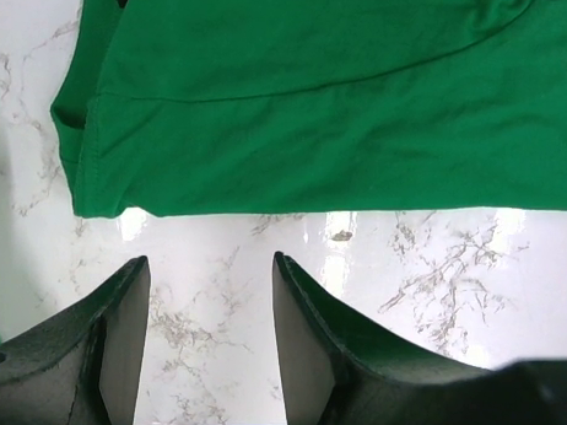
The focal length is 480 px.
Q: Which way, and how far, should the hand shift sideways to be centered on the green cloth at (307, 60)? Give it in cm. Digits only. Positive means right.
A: +4.7
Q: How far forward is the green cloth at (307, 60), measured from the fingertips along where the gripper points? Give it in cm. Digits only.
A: 12.0
